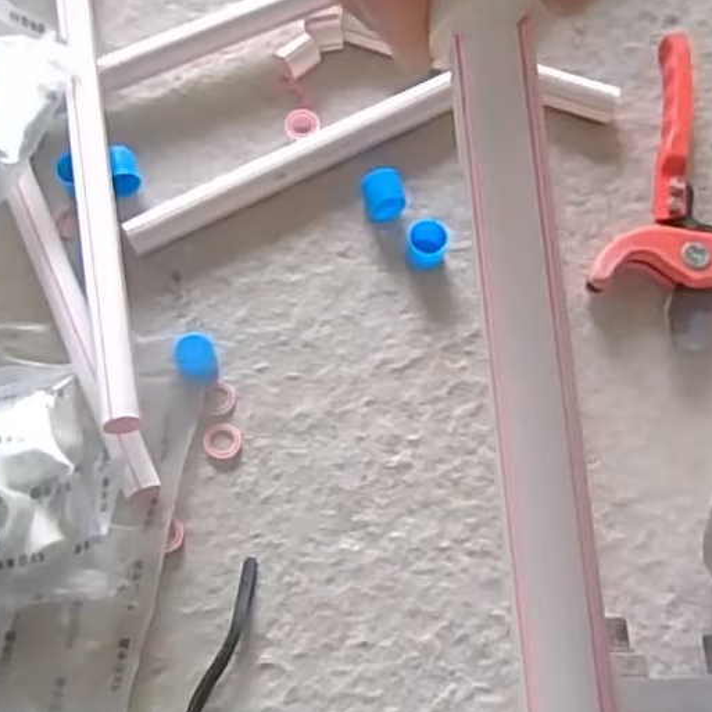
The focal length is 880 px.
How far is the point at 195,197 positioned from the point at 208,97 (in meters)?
0.081

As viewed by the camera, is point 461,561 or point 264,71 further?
point 264,71

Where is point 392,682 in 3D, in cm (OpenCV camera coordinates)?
(1.9, 17.2, 44.9)

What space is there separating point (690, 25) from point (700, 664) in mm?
405

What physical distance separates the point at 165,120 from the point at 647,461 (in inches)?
13.95

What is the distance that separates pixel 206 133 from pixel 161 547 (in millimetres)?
261

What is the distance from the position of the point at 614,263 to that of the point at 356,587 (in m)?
0.234

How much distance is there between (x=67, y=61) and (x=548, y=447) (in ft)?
1.360

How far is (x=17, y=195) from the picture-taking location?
1.636ft

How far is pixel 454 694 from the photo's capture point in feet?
1.473

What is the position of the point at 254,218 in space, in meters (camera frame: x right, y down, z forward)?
(-0.061, -0.080, 0.532)

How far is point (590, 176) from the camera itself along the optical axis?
56.2 centimetres

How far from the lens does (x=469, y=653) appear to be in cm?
45.6

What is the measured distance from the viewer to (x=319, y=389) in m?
0.503

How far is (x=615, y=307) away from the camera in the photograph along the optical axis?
0.531 meters

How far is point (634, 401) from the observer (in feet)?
1.680

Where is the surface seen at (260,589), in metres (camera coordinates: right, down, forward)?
(-0.052, 0.126, 0.461)

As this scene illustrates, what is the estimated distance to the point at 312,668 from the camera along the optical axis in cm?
44.8

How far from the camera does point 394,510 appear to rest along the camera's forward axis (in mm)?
481

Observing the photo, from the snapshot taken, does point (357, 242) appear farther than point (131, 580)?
Yes
